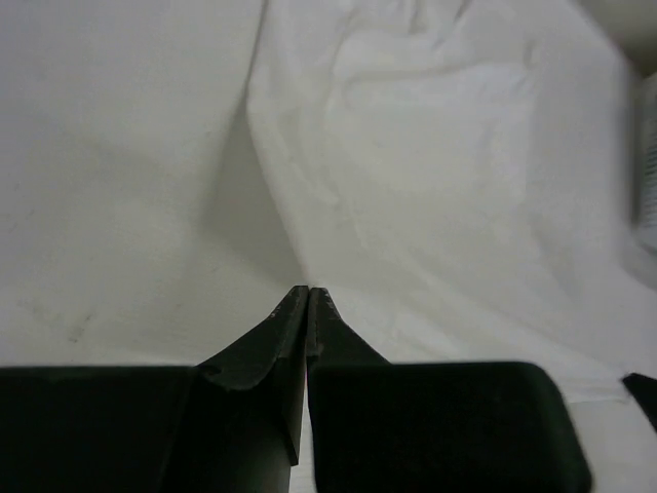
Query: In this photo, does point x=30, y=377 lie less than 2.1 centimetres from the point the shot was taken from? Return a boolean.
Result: false
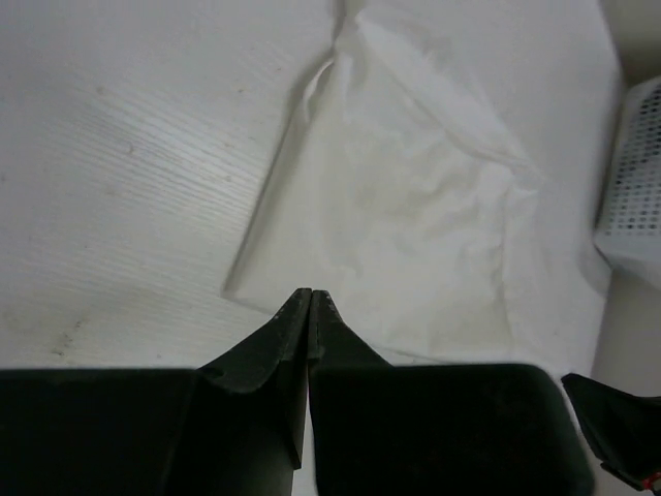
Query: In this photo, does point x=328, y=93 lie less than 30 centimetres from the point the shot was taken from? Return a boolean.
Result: true
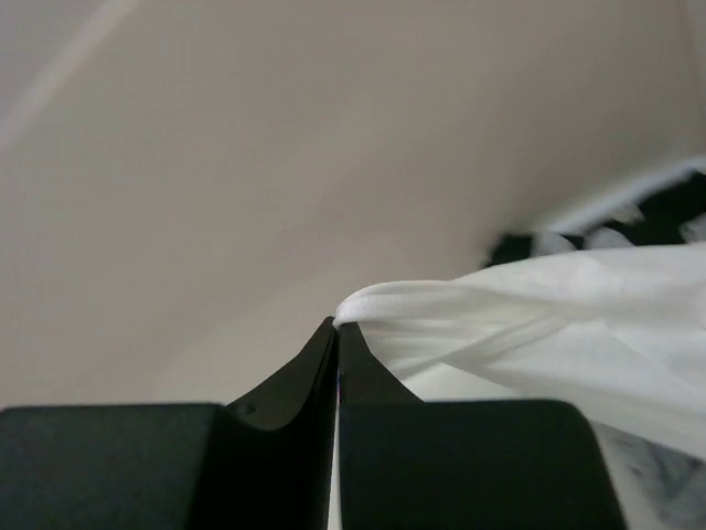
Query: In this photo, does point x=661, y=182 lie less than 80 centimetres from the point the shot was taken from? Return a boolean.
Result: true
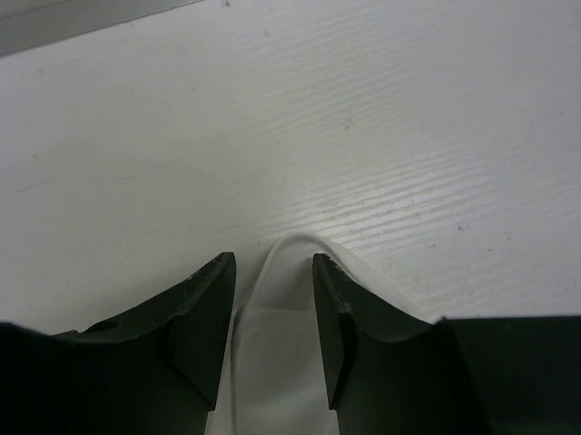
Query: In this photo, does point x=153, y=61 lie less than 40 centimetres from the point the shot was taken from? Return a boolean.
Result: true
